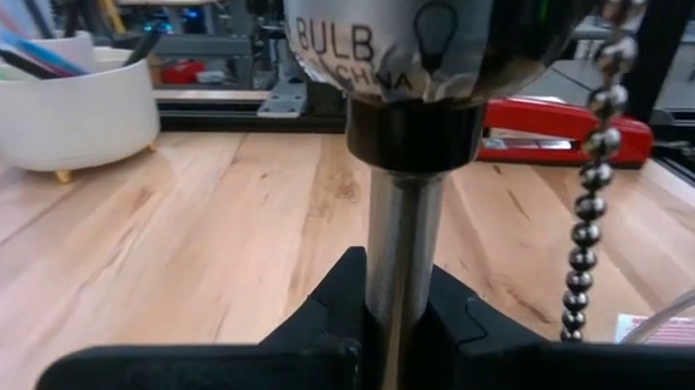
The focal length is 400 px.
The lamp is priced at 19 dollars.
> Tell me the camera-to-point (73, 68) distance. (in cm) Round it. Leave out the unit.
34
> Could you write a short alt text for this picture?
A close-up of a lamp's metal stem and pull chain above a wooden table, with a white pot and a red tool behind it.
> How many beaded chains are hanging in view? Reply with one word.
One
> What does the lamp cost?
The lamp costs 19 dollars.
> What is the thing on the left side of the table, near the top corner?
It is a white round pot holding pens or similar sticks.
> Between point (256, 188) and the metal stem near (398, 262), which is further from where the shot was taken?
point (256, 188)
